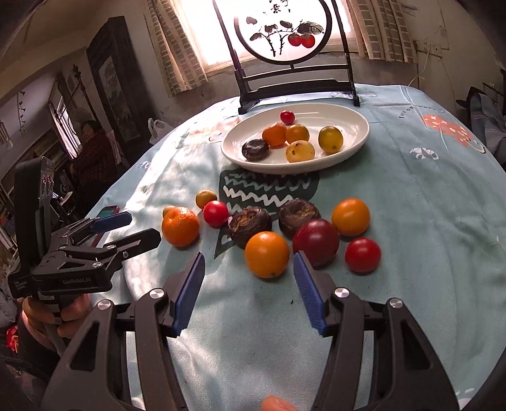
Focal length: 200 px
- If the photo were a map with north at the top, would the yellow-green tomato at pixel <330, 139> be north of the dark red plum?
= yes
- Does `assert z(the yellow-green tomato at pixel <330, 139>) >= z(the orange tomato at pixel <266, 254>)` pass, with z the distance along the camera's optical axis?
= yes
